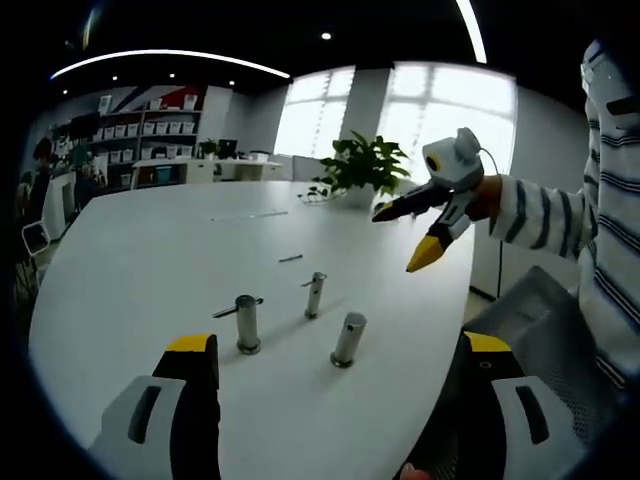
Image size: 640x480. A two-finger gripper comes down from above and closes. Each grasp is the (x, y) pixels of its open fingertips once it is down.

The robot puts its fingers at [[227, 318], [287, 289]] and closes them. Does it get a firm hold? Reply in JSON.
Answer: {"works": false, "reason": "slips"}

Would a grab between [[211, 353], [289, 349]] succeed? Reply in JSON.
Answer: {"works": false, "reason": "misses"}

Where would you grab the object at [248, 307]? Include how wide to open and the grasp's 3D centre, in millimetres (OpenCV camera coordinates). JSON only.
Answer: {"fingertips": [[231, 315], [263, 334]], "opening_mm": 41, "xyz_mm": [-84, 77, 179]}

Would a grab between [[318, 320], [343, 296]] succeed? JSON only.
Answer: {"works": false, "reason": "misses"}

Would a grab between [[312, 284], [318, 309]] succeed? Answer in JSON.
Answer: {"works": true}

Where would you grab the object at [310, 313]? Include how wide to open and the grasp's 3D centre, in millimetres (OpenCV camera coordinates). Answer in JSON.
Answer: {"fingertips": [[291, 293], [333, 298]], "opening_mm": 51, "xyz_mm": [-26, 63, 249]}

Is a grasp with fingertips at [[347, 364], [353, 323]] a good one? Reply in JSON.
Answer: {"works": true}

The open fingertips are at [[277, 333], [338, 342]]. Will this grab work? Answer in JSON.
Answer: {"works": false, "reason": "finger_hits_object"}

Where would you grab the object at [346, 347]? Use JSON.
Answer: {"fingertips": [[328, 334], [368, 348]]}

